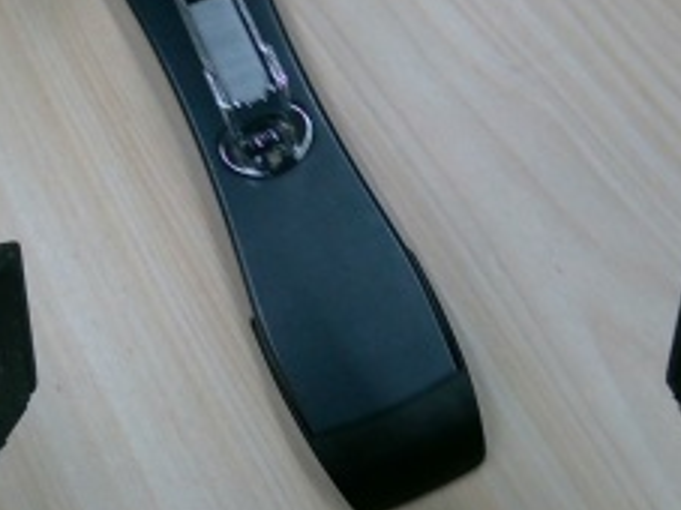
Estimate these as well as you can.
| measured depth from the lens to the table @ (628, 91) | 211 millimeters. |
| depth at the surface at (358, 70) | 213 millimeters. |
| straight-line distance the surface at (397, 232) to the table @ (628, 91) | 87 millimeters. |
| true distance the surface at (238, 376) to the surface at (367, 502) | 50 millimeters. |
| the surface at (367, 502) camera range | 177 millimeters. |
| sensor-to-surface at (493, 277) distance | 198 millimeters. |
